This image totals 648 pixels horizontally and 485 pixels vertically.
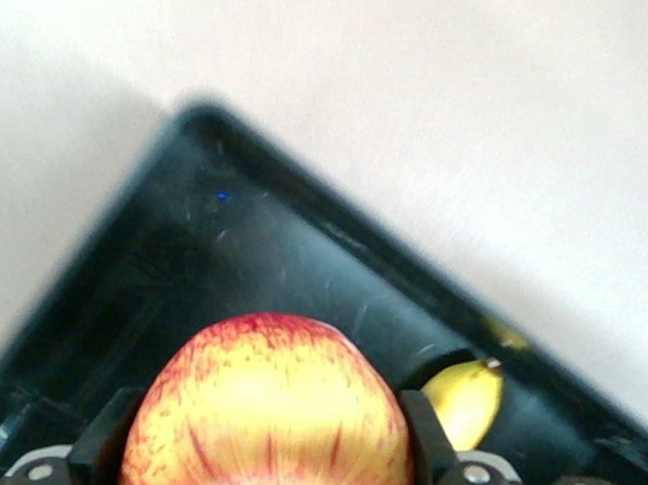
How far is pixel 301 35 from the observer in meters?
0.291

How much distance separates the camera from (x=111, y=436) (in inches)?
5.12

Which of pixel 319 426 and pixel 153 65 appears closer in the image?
pixel 319 426

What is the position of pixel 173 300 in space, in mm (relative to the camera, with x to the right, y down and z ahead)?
(-82, 31, 294)

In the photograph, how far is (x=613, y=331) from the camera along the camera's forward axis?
343mm

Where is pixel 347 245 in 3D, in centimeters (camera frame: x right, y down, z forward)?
(1.3, 0.1, 30.4)

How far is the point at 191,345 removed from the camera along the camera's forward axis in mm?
137

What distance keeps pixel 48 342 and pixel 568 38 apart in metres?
0.336

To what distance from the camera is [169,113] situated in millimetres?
285

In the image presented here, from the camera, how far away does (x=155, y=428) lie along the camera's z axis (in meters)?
0.120

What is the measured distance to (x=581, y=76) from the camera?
1.053ft

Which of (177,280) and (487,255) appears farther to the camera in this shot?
(487,255)

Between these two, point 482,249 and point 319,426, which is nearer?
point 319,426

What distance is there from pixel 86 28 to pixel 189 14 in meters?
0.053

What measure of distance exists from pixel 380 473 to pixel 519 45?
27.0cm

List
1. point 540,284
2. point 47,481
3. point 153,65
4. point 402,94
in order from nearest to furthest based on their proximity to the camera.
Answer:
1. point 47,481
2. point 153,65
3. point 402,94
4. point 540,284

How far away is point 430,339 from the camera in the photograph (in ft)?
1.054

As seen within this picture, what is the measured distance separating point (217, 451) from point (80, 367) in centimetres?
20.8

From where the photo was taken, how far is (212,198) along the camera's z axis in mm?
292

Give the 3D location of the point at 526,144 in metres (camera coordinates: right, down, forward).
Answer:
(0.118, -0.058, 0.320)

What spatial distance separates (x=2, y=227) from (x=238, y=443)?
228mm

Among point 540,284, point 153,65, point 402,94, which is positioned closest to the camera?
point 153,65

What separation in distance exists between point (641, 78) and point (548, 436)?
225 mm
